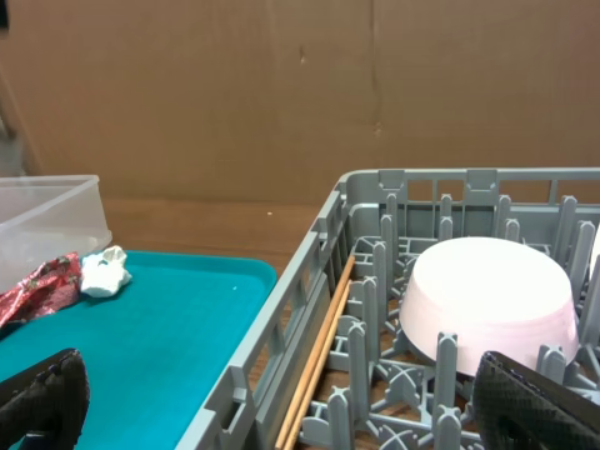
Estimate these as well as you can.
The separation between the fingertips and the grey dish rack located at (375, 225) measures 16.0 in.
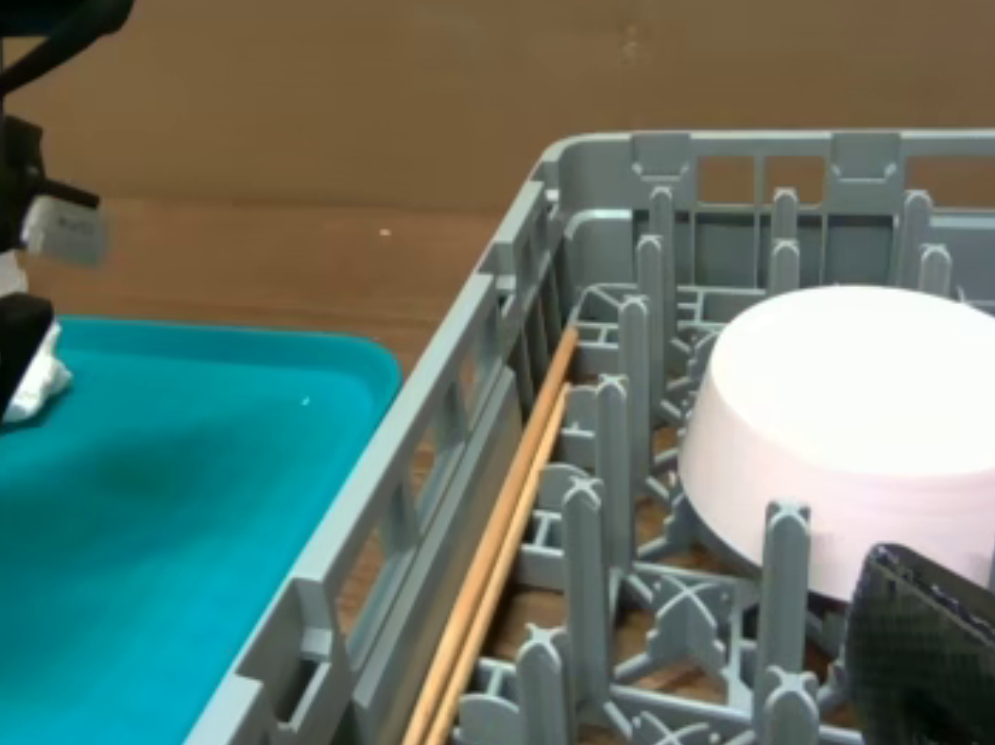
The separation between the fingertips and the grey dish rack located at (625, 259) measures 16.0 in.
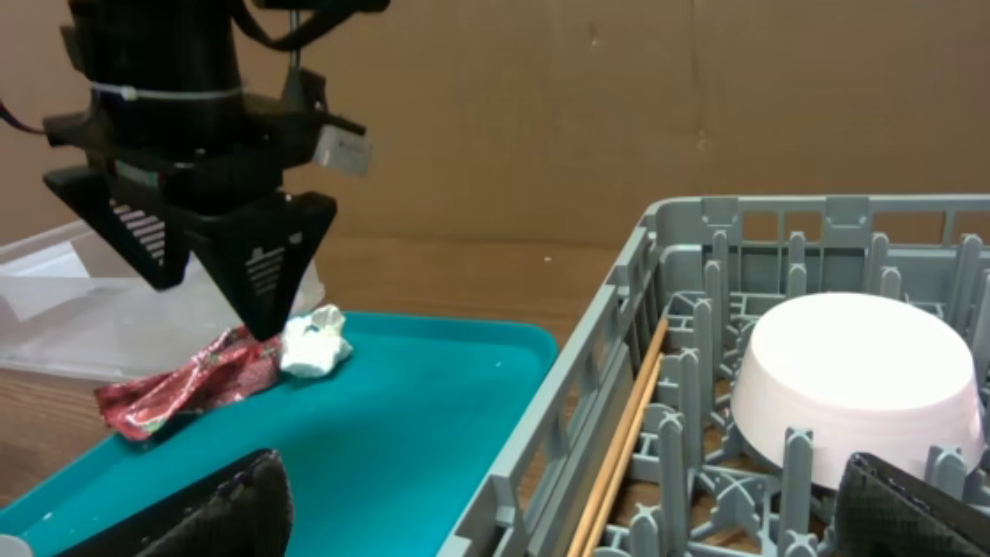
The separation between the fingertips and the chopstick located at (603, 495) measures 8.5 in.
